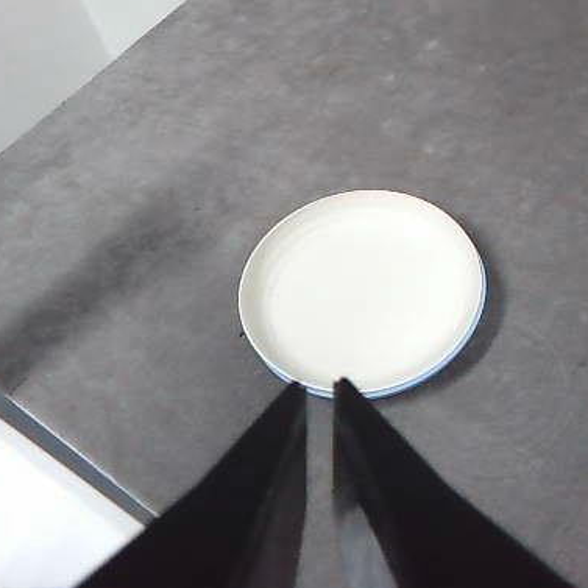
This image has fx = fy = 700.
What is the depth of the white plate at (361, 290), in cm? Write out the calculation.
Real size ≈ 20.5 cm
Edge pixels: (239, 294), (484, 294)
Size in pixels = 484 - 239 = 245 px
Distance = focal length × real size / size in pixels = 700 × 20.5 / 245 = 58.6 cm
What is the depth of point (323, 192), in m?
0.701
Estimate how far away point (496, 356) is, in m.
0.533
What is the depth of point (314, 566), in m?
0.468
